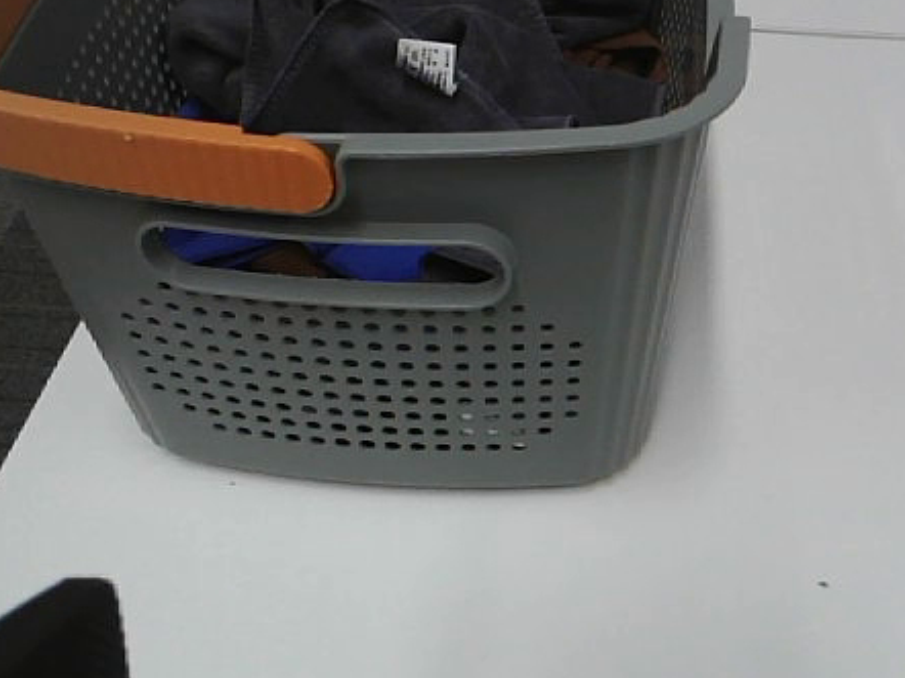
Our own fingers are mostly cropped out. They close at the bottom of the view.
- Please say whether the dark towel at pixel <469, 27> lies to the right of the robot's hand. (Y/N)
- N
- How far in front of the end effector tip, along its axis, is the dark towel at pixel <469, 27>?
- It's 40.5 centimetres.
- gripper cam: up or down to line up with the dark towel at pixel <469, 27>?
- Up in the wrist-cam view.
